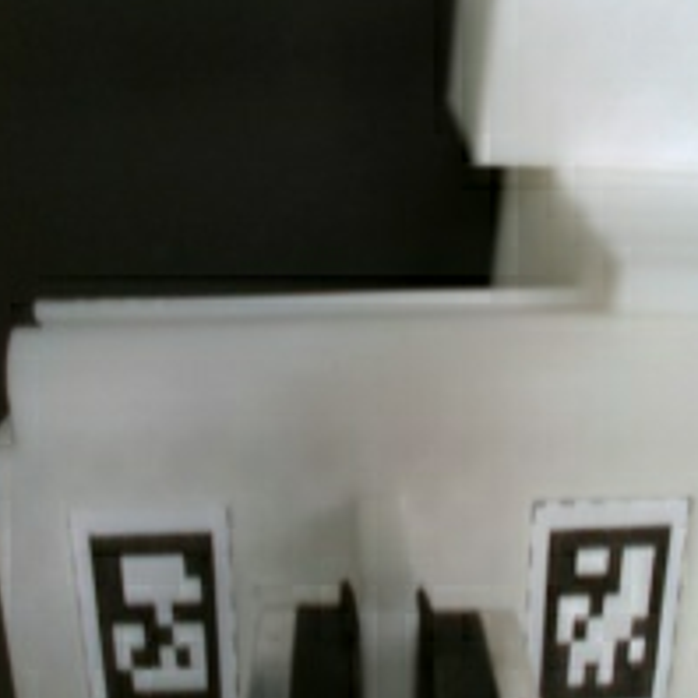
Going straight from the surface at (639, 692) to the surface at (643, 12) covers 7.9 cm.
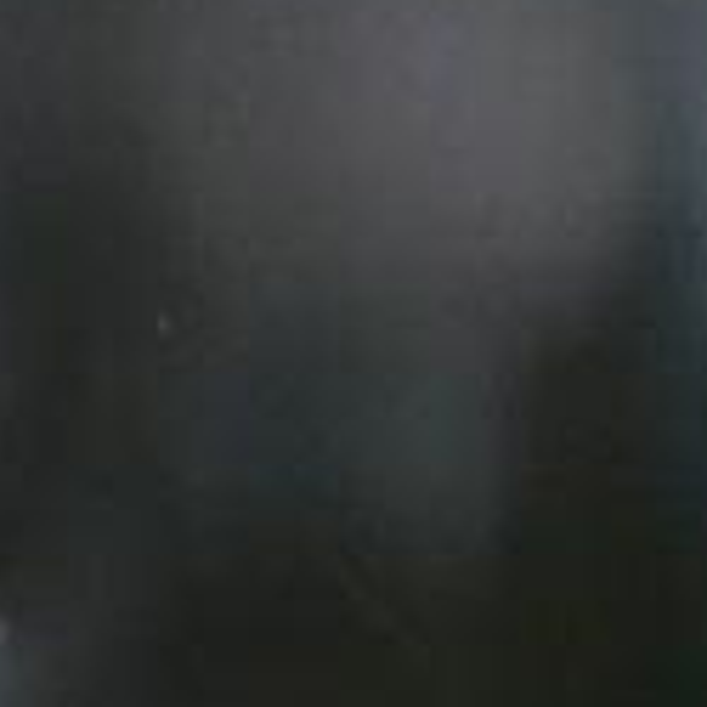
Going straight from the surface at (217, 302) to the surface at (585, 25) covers 3.2 cm.
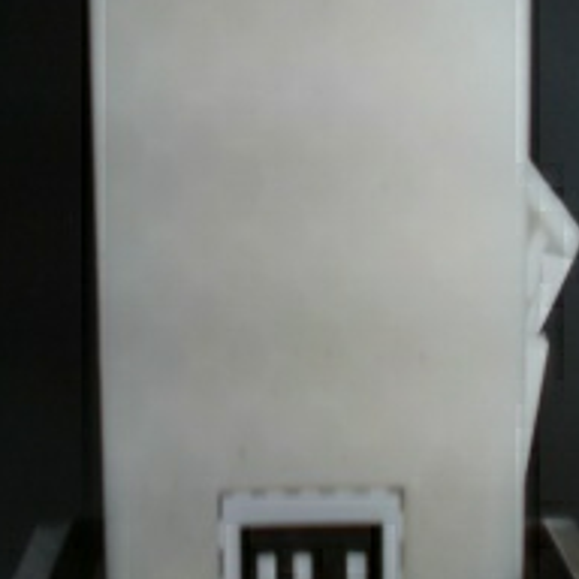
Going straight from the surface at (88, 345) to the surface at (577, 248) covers 24.0 cm.
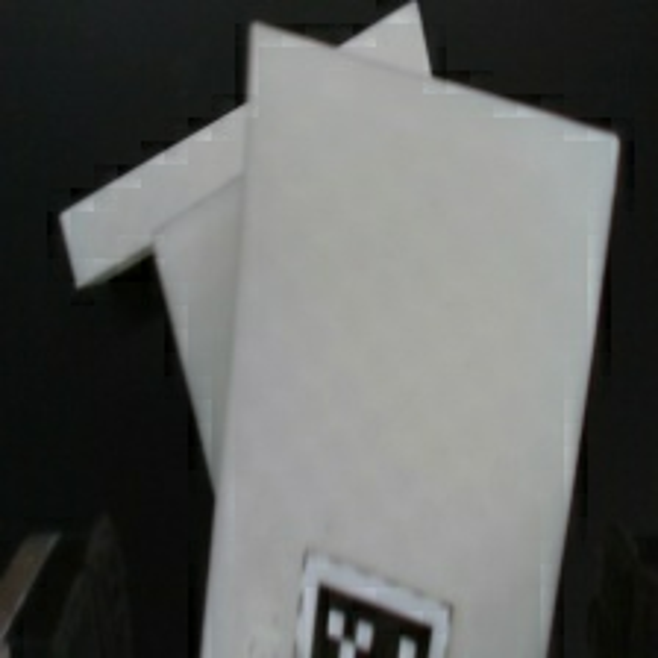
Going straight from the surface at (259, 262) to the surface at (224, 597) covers 3.4 cm.
